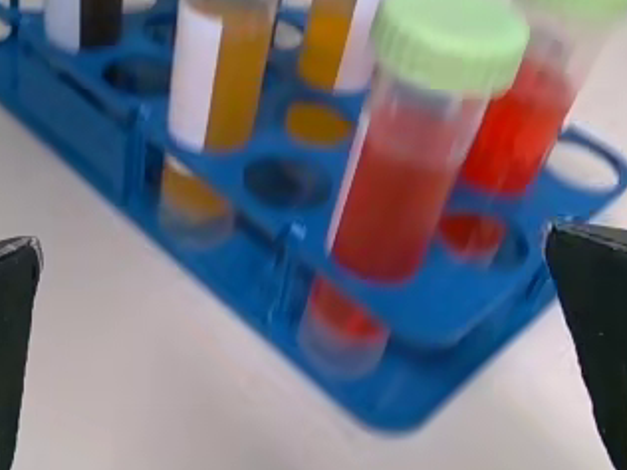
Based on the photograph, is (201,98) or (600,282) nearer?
(600,282)

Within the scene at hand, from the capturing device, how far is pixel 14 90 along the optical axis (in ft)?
1.06

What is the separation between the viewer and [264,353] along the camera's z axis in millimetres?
252

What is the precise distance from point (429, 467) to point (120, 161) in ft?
0.50

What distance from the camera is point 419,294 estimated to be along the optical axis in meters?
0.23

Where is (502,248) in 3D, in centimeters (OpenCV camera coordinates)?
(6.1, 0.5, 25.9)

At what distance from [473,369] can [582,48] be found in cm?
11.0

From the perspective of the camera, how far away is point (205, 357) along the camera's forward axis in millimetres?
246

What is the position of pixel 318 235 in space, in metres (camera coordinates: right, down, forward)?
(0.001, 0.000, 0.243)

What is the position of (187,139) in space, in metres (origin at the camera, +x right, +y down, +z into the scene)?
(-0.041, -0.031, 0.251)

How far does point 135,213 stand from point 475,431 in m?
0.14

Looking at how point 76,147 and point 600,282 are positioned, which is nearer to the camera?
point 600,282

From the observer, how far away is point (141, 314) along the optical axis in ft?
0.83

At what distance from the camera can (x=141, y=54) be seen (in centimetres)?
29.0

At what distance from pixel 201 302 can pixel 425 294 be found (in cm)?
7.6

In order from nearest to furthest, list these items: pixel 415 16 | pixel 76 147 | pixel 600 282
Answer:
pixel 600 282 < pixel 415 16 < pixel 76 147

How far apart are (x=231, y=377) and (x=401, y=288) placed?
0.06 meters

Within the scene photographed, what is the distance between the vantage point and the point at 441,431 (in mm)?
246

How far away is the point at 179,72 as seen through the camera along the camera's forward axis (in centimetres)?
24.0

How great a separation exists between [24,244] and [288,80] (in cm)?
21.8

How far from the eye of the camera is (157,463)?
215 mm

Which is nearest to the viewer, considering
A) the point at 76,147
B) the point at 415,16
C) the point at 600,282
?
the point at 600,282
